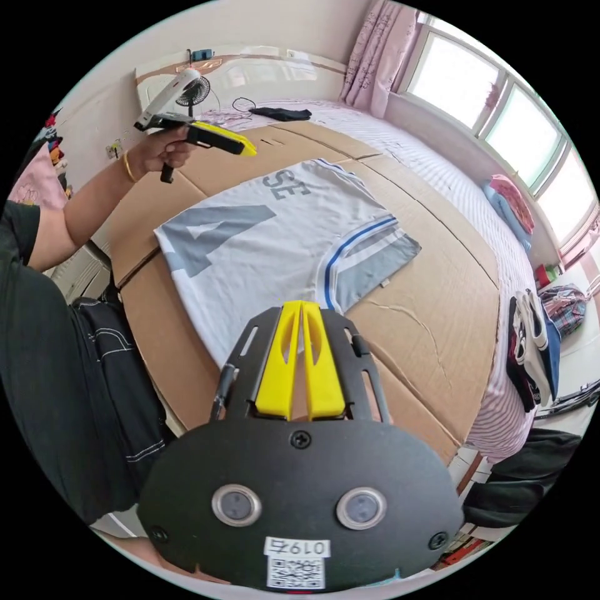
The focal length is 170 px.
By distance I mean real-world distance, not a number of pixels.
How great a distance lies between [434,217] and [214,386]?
1.061 meters

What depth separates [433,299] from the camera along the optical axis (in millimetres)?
442

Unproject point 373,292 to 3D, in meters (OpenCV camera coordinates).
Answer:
(0.186, -0.032, 0.417)

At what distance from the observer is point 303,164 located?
1.870 ft

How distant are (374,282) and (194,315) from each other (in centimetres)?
42.6

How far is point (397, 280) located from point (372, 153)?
1008 mm

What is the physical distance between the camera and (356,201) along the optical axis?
1.668 feet

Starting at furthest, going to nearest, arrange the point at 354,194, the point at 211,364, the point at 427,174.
the point at 427,174 > the point at 354,194 > the point at 211,364

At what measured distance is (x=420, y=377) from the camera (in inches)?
13.74

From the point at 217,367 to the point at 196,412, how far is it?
112 millimetres

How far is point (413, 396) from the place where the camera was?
1.085ft

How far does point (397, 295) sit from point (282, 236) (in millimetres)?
339

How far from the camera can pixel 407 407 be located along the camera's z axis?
32.0 cm

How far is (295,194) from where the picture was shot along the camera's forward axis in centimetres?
50.5

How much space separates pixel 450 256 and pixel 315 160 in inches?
26.82

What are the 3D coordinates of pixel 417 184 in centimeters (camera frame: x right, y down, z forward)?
(69.7, -71.4, 75.2)

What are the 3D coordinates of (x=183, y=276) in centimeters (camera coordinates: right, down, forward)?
(-27.4, -6.7, 35.7)

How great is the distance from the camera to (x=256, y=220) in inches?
17.49

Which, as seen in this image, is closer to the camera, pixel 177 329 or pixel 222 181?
pixel 177 329

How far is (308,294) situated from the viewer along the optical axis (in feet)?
1.203

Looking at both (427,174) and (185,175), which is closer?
(185,175)

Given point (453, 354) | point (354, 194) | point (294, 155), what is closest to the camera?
point (453, 354)

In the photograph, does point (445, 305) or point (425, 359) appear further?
point (445, 305)
